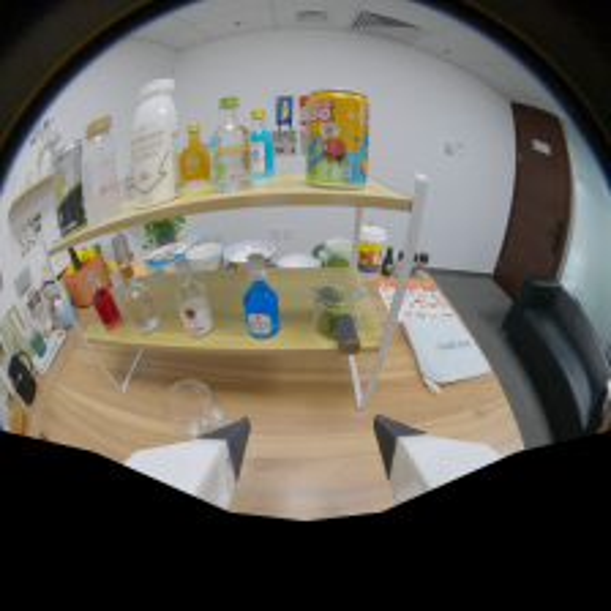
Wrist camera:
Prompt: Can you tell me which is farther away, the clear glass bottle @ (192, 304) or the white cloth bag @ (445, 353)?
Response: the white cloth bag

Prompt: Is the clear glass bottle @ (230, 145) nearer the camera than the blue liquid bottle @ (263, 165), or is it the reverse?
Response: the clear glass bottle

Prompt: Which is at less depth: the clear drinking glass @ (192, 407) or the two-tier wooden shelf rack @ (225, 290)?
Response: the clear drinking glass

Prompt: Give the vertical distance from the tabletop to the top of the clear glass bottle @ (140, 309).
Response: 23.6 centimeters

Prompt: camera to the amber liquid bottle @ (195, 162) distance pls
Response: 25.6 centimeters

